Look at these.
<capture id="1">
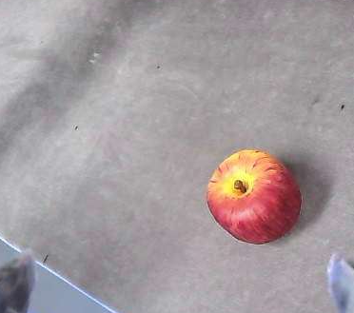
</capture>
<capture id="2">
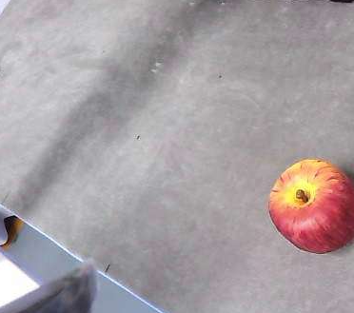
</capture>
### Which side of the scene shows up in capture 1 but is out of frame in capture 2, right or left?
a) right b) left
a)

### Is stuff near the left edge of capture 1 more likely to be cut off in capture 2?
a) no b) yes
a)

